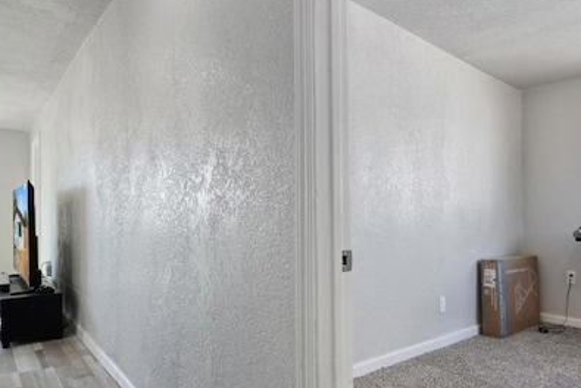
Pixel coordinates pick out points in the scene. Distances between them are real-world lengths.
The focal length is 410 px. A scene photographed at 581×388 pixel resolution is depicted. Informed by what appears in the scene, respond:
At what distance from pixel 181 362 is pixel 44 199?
14.1ft

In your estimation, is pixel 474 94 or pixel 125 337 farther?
pixel 474 94

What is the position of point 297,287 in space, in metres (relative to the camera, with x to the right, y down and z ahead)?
(0.03, 0.25, 1.08)

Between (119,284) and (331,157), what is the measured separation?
6.12 feet

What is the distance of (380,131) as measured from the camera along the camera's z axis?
275 centimetres

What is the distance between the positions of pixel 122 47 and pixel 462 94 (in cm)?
257

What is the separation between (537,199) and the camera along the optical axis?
12.4 ft

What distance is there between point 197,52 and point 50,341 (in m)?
2.89

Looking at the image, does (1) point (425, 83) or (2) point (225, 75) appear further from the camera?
(1) point (425, 83)

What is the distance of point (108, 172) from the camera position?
2.72 meters

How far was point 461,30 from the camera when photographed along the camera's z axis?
9.41 ft

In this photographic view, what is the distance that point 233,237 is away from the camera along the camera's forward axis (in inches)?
55.6

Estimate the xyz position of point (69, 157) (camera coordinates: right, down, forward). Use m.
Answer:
(-1.87, -0.30, 3.84)

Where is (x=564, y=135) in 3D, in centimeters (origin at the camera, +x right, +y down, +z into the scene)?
(260, -55, 363)

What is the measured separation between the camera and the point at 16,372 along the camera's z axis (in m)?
2.75

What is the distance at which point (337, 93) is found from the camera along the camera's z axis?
1.12 meters

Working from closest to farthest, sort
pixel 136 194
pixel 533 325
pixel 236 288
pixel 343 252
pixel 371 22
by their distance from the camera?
pixel 343 252
pixel 236 288
pixel 136 194
pixel 371 22
pixel 533 325

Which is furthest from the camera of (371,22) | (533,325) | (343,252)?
(533,325)

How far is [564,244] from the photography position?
11.6 feet

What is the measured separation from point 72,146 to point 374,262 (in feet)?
8.98

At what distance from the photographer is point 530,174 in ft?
12.7

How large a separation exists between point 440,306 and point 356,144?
1.46m

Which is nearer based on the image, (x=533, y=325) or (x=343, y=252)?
(x=343, y=252)
